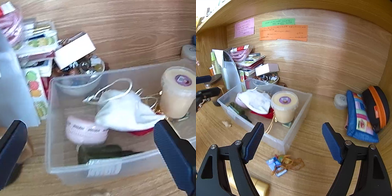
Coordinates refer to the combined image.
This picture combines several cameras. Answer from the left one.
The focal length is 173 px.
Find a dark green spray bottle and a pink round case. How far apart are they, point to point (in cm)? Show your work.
Dark green spray bottle: at (100, 153), depth ≈ 19.8 cm
Pink round case: at (86, 131), depth ≈ 21.4 cm
Gap in the image plane ≈ 3.1 cm
Depth gap = 21.4 − 19.8 = 1.6 cm
Straight-line distance = √(gap in the image plane² + depth gap²) = √(3.1² + 1.6²) = 3.5 cm
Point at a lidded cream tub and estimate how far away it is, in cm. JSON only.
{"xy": [180, 94], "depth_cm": 21.9}
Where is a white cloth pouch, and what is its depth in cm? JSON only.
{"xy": [127, 112], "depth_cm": 21.3}
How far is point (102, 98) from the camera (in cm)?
23.5
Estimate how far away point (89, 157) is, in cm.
19.1
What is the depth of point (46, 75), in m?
0.272
